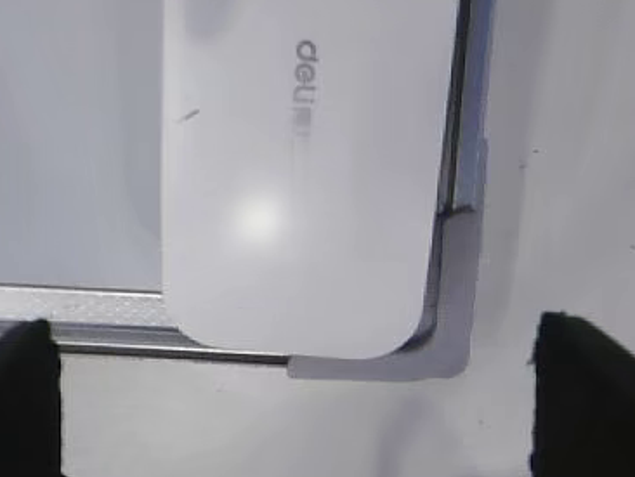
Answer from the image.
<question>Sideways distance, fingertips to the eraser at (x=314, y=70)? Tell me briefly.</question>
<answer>0.6 centimeters right, roughly.</answer>
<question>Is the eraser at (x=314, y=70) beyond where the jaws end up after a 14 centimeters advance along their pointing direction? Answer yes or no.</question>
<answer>No</answer>
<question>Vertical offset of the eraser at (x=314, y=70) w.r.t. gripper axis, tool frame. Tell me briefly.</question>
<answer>Looks like 2.2 centimeters up.</answer>
